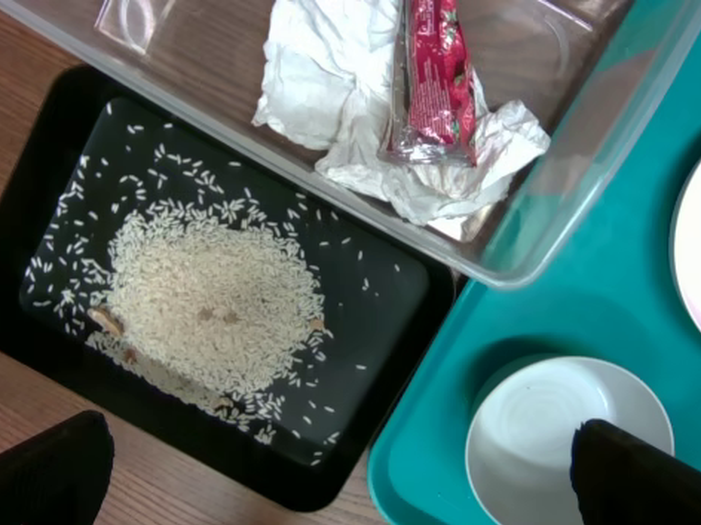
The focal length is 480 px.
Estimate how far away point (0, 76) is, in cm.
31.9
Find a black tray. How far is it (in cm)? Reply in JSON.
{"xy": [91, 149], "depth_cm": 31.9}
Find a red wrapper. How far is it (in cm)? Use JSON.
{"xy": [431, 67], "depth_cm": 26.0}
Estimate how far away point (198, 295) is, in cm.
32.7
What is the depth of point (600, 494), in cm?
8.6
